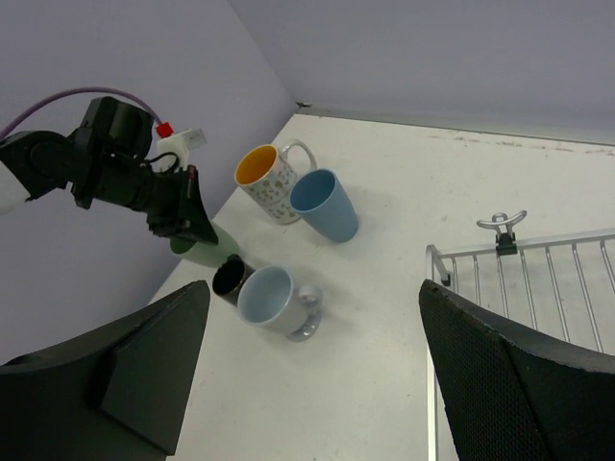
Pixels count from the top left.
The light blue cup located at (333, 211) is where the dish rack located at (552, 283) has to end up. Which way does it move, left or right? left
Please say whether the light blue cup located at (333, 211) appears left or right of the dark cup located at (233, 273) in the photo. right
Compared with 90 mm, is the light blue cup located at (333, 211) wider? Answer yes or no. no
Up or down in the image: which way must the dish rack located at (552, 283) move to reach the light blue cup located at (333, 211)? up
